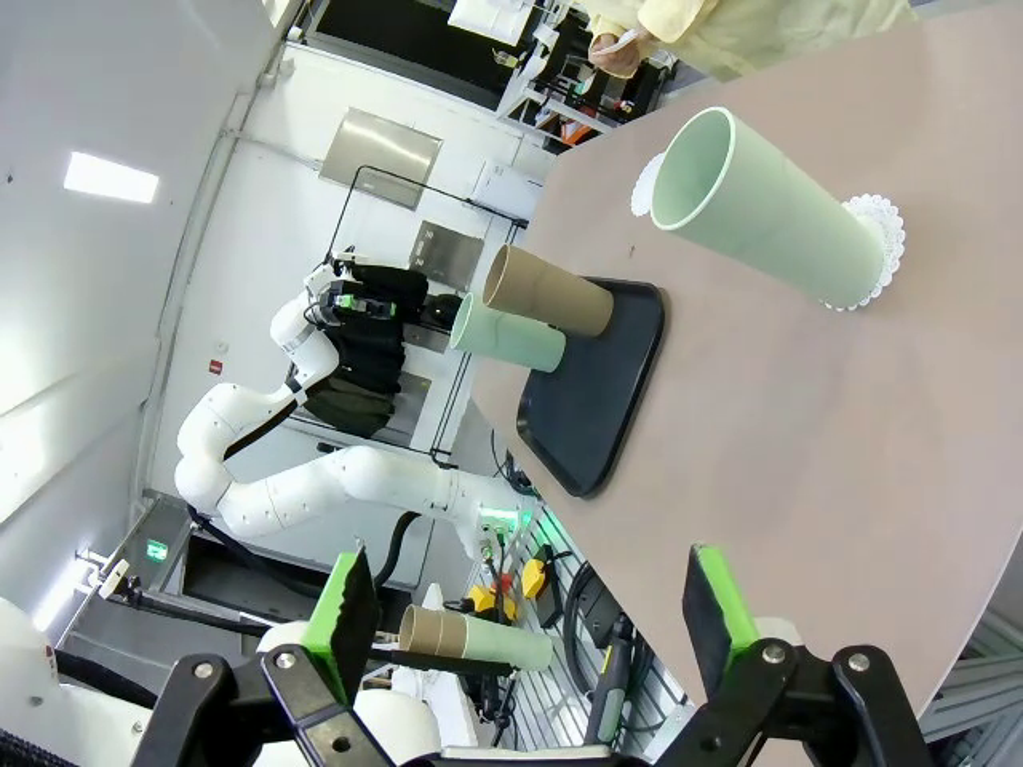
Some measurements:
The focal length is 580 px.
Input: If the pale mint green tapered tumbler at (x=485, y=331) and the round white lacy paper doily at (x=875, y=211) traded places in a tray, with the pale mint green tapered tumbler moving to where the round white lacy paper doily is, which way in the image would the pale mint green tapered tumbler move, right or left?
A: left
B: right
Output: B
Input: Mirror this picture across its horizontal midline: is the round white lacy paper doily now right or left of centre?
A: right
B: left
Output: A
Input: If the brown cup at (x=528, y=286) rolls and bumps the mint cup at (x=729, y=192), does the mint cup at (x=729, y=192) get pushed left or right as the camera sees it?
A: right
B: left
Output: A
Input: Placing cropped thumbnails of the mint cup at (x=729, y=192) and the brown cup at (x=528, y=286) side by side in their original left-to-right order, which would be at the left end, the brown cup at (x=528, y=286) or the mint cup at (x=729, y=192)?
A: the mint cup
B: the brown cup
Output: B
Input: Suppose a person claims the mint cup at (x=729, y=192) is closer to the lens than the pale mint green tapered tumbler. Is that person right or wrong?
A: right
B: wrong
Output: A
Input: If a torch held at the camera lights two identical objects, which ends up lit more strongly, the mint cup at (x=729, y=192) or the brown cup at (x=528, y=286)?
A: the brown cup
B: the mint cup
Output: B
